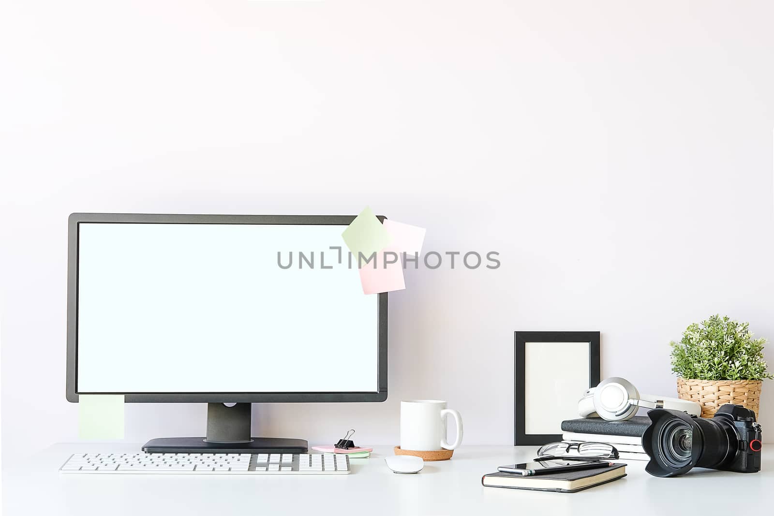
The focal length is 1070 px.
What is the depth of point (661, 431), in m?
1.602
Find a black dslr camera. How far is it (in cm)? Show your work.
Position in the image: (703, 441)
Edge pixels: (642, 442), (760, 439)
Apparent size = √((760 - 642)² + (442 - 439)²) = 118 px
Physical size ≈ 17.6 cm
Distance = focal length · physical size / apparent size = 1070 · 17.6 / 118 = 159.6 cm
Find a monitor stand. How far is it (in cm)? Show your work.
Position in the image: (226, 435)
Edge pixels: (142, 446), (305, 440)
Apparent size = √((305 - 142)² + (446 - 440)²) = 163 px
Physical size ≈ 27.0 cm
Distance = focal length · physical size / apparent size = 1070 · 27.0 / 163 = 177.2 cm
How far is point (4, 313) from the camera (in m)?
1.860
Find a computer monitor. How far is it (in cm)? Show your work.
Position in the image: (220, 318)
Edge pixels: (69, 299), (385, 339)
Apparent size = √((385 - 69)² + (339 - 299)²) = 319 px
Physical size ≈ 52.8 cm
Distance = focal length · physical size / apparent size = 1070 · 52.8 / 319 = 177.1 cm
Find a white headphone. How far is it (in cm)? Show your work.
Position in the image: (626, 401)
Edge pixels: (581, 399), (700, 405)
Apparent size = √((700 - 581)² + (405 - 399)²) = 119 px
Physical size ≈ 19.0 cm
Distance = focal length · physical size / apparent size = 1070 · 19.0 / 119 = 170.8 cm
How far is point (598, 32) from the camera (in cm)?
195.1
